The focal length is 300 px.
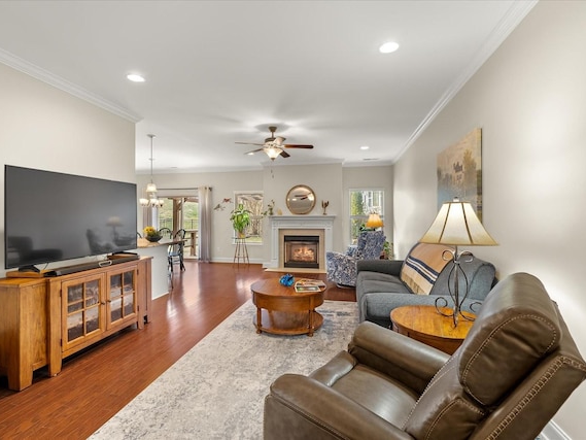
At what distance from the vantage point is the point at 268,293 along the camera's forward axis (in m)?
3.23

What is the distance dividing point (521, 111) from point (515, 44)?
0.51m

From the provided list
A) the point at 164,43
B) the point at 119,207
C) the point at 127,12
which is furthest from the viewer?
the point at 119,207

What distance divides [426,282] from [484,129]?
59.2 inches

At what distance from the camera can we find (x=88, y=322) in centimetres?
278

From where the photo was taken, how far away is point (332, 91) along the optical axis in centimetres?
339

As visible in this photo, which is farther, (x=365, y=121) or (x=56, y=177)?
(x=365, y=121)

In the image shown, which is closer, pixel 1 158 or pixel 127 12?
pixel 127 12

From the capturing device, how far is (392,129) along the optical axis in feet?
16.1

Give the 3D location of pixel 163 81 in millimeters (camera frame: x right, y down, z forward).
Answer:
(-1334, -1415, 3055)

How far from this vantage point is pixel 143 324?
11.8 feet

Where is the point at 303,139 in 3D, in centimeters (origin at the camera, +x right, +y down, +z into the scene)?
(18, -144, 542)

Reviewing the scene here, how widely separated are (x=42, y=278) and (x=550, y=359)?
10.3 feet

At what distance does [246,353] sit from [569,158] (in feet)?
9.04

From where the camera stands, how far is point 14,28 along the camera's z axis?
2167 millimetres

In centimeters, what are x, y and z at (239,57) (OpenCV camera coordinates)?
(-47, -142, 262)

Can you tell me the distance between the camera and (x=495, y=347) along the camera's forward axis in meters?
0.82

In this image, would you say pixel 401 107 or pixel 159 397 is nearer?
pixel 159 397

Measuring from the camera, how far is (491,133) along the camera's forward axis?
2.50 metres

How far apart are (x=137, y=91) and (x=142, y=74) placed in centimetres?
44

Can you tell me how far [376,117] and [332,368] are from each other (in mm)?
3660

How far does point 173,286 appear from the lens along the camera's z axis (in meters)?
5.52

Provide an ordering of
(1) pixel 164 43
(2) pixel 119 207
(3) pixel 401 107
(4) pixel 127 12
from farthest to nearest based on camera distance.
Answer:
(3) pixel 401 107
(2) pixel 119 207
(1) pixel 164 43
(4) pixel 127 12
